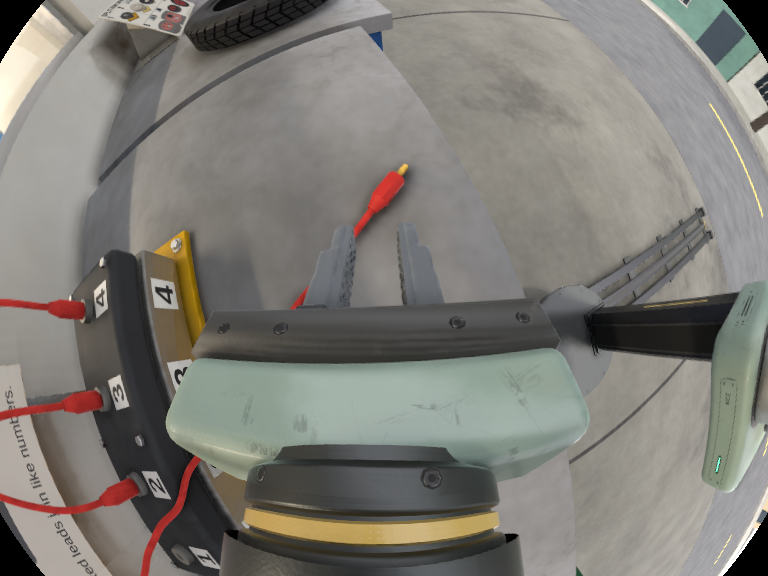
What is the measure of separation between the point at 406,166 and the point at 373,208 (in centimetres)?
5.2

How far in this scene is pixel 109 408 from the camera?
12.7 cm

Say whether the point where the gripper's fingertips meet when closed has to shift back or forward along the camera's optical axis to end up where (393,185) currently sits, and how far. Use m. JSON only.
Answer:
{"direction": "forward", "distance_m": 0.060}

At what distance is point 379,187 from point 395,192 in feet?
0.049

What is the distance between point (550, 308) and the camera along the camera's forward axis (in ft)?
2.525

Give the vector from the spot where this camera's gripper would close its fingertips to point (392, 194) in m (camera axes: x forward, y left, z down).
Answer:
(0.062, -0.012, -0.051)

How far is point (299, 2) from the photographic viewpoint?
27.5cm

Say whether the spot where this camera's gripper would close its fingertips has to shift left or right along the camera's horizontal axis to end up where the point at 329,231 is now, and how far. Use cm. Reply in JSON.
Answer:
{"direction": "left", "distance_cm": 4.4}

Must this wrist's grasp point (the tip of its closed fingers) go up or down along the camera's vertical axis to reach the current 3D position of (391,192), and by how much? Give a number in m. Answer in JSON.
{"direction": "up", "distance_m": 0.052}

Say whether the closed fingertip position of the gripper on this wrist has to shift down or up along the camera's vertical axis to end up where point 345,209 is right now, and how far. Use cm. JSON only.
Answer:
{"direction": "up", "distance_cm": 4.1}

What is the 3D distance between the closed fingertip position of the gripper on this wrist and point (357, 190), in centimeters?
10.0

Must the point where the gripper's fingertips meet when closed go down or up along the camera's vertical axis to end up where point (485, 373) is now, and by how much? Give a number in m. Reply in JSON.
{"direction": "down", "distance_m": 0.051}

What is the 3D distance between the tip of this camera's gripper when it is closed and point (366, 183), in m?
0.103

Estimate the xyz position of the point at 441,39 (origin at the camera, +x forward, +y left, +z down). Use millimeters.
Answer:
(1217, -384, -1661)

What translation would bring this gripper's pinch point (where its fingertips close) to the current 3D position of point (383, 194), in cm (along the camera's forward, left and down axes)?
(5.8, -0.4, -4.9)

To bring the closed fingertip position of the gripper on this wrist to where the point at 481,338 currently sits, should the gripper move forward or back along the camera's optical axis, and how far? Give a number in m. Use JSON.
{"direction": "back", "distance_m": 0.094}

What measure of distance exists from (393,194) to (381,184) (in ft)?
0.045

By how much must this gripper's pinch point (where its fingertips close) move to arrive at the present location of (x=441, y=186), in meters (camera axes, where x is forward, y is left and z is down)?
(0.073, -0.058, -0.064)

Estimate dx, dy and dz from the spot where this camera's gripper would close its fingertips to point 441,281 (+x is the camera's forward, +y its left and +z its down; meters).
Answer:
(0.063, -0.053, 0.025)

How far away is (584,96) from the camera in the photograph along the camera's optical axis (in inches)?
43.94
